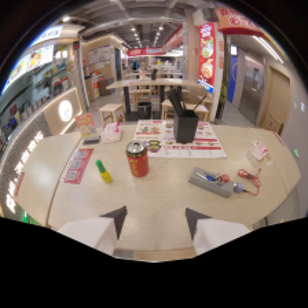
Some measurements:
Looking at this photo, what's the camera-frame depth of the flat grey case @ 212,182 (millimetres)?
334 mm.
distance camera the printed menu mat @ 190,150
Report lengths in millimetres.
484 mm.
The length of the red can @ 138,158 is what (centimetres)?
11.5 cm.
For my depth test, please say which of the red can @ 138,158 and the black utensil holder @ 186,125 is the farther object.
The black utensil holder.
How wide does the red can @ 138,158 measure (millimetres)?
56 mm.
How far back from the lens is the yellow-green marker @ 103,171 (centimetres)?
34.5 cm.
